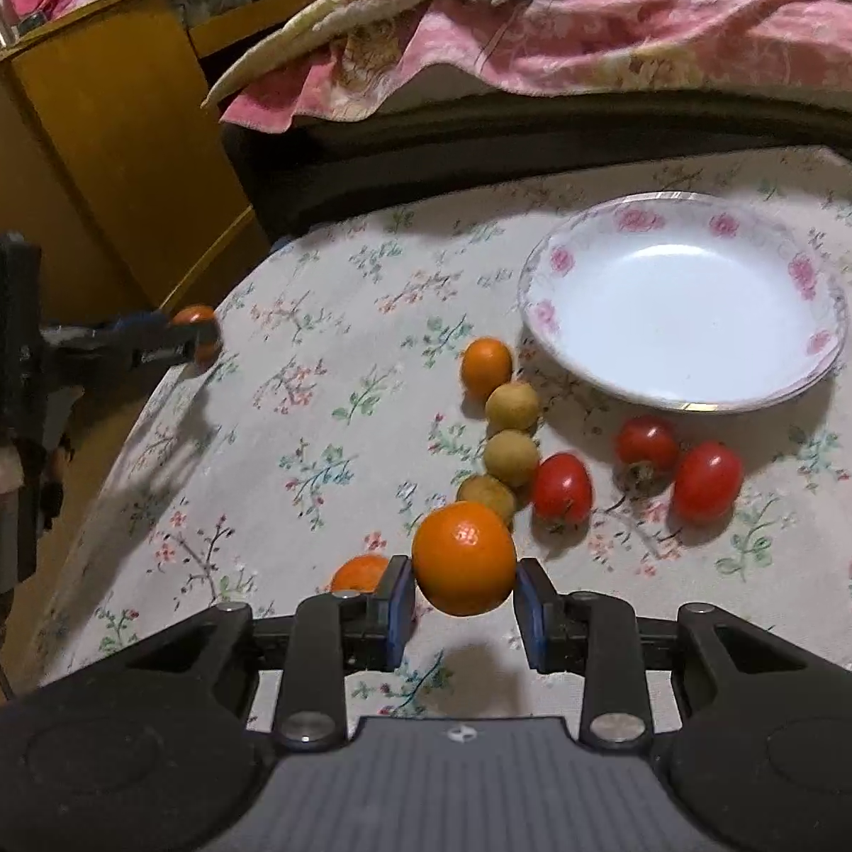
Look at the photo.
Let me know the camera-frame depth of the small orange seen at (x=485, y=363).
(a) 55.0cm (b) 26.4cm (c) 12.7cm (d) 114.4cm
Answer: b
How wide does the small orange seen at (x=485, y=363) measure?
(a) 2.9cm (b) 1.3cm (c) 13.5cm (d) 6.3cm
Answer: a
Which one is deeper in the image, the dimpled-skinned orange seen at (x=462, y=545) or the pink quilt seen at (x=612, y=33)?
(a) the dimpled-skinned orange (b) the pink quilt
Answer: b
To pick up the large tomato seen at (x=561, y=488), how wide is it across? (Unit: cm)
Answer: 2.5cm.
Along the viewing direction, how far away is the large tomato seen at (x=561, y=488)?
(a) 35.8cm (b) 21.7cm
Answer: b
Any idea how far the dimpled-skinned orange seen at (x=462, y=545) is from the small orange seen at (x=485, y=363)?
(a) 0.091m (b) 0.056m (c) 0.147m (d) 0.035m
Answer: c
